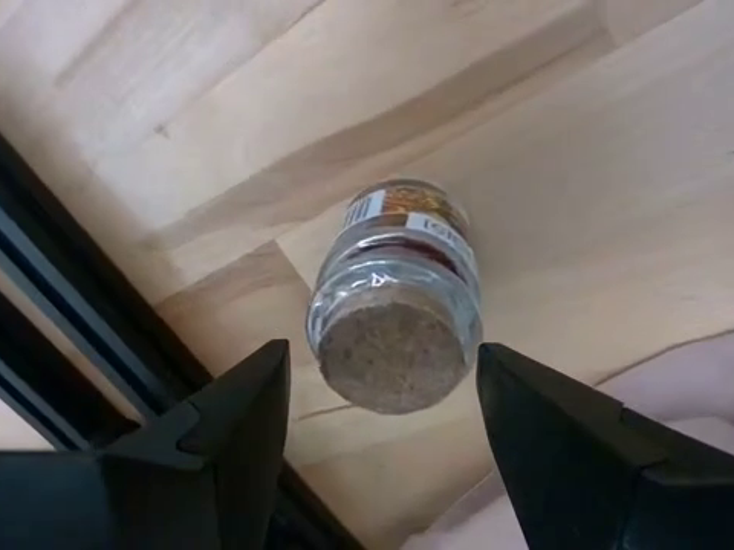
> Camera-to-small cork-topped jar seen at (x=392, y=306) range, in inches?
3.9 inches
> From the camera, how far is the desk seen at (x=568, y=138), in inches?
5.4 inches
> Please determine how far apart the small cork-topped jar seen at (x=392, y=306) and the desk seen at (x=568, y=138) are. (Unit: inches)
2.9 inches
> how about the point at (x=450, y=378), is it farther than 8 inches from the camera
no
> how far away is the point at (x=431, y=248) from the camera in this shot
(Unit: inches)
4.4 inches
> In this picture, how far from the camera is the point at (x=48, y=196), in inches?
6.3 inches
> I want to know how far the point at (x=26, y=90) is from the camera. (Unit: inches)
5.7 inches
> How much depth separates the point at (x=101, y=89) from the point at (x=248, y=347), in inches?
1.6 inches
